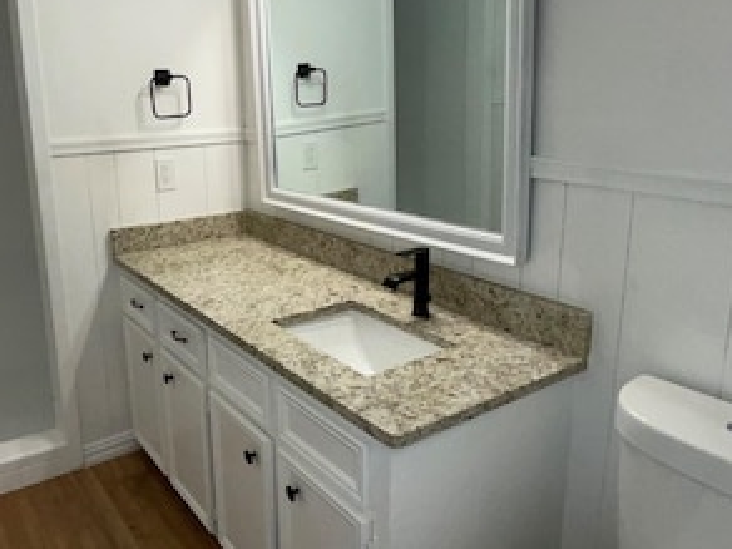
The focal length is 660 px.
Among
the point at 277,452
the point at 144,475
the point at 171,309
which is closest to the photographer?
the point at 277,452

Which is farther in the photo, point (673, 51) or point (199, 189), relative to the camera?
point (199, 189)

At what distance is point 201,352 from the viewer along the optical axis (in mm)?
1798

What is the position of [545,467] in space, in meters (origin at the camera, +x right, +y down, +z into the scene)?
(0.38, 0.42, 1.55)

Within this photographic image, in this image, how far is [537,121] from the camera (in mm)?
1488

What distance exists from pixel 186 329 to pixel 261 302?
0.86 ft

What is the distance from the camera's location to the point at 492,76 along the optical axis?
5.04 feet

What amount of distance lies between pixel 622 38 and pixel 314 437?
1.00 meters

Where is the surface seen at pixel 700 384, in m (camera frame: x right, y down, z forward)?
(0.60, 0.20, 1.33)

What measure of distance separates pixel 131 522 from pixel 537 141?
169cm

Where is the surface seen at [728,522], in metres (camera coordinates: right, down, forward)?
(0.56, 0.39, 1.17)

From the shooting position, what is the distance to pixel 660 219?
1330 mm

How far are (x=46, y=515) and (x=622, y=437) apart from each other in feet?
5.91

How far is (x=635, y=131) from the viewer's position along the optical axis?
133 cm

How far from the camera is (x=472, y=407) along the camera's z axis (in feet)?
4.21

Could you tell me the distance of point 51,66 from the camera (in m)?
1.95

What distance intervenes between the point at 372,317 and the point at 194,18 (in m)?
1.26

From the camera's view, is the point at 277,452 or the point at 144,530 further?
the point at 144,530

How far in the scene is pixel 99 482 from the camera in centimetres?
229

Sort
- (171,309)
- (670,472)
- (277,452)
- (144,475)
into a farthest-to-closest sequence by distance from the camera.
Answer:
1. (144,475)
2. (171,309)
3. (277,452)
4. (670,472)

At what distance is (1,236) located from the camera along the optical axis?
308 cm

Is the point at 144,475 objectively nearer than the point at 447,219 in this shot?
No

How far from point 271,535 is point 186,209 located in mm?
1223
